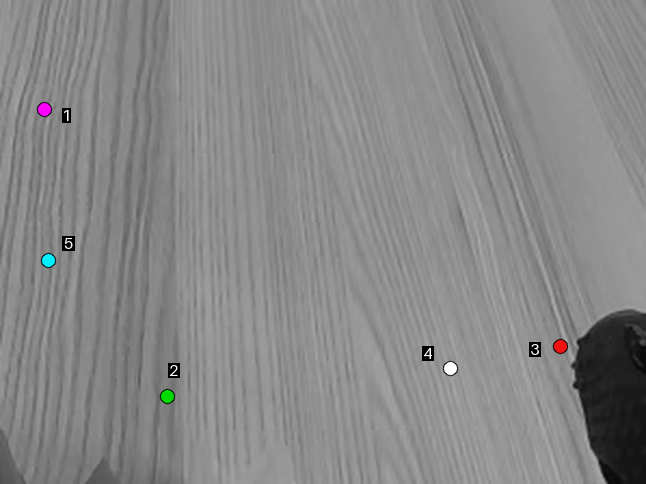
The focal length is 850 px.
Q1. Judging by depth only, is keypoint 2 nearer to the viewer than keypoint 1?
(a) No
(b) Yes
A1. b

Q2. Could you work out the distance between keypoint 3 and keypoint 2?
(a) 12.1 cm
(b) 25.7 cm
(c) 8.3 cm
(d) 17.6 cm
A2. d

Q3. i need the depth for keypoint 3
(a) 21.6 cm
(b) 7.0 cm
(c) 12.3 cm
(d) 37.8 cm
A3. d

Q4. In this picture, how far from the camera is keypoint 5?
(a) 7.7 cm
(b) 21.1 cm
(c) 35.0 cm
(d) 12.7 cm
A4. c

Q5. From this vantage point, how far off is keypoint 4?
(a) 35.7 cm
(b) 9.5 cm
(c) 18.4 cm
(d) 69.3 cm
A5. a

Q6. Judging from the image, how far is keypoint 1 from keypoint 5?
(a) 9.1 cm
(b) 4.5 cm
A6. a

